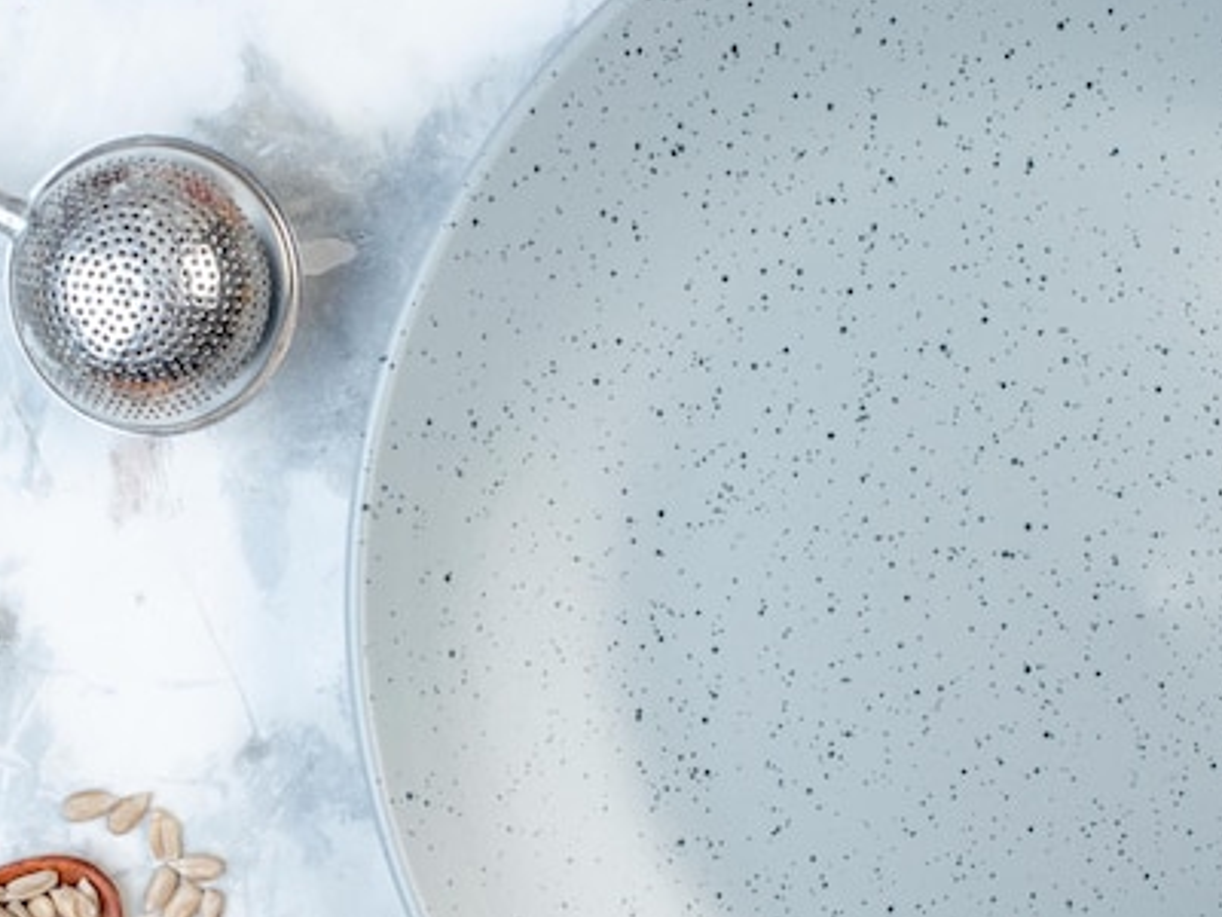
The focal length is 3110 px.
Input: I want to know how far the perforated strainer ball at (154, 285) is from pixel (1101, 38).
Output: 6.4 inches.
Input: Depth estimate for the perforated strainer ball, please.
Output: 20.4 inches.
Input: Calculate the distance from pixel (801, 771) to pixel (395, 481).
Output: 3.5 inches.
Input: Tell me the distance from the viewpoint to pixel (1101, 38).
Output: 20.4 inches.
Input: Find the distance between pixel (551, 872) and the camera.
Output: 20.7 inches.
